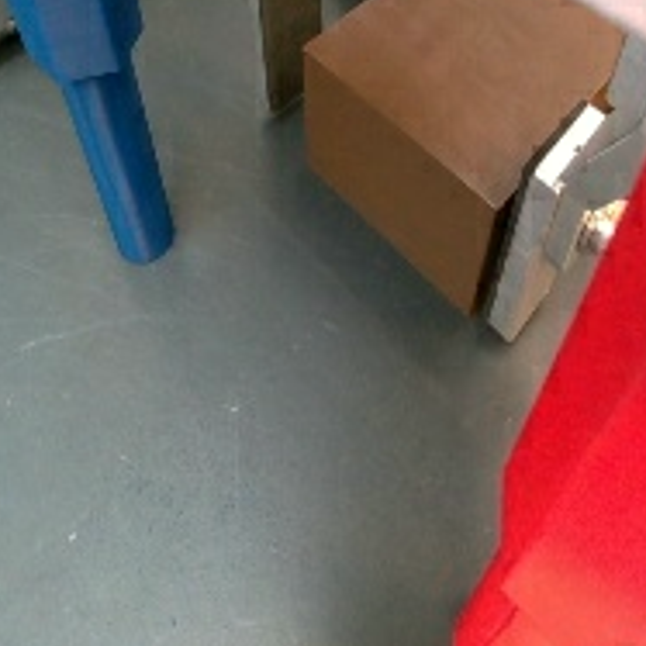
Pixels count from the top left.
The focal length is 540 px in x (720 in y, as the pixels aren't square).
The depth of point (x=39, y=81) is 18 centimeters.
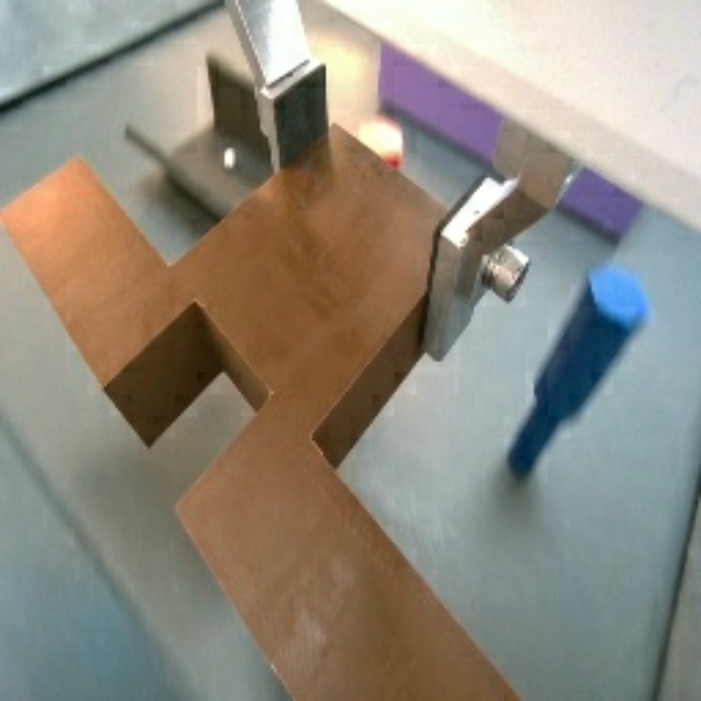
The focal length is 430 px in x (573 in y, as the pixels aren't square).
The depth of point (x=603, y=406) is 26 centimeters.
